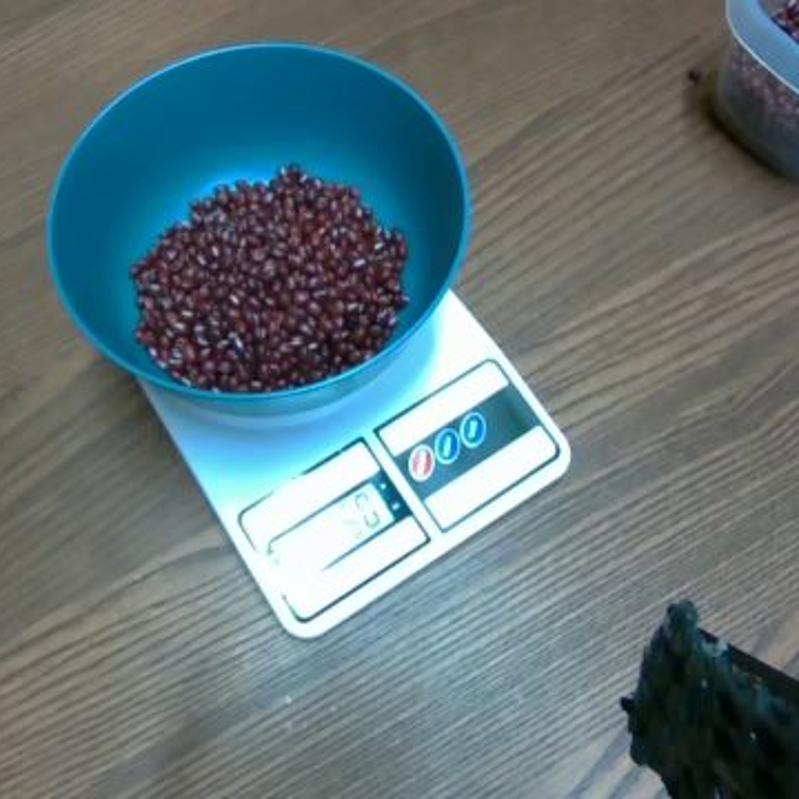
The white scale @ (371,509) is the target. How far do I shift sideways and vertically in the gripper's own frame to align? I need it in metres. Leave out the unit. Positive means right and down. (0.028, 0.112)
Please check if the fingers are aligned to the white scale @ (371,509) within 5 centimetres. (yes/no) no
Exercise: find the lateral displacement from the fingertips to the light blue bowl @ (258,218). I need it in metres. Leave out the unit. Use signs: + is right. -0.024
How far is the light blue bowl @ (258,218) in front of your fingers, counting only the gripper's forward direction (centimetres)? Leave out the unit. 27.4
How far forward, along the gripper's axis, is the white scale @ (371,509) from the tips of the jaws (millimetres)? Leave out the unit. 197
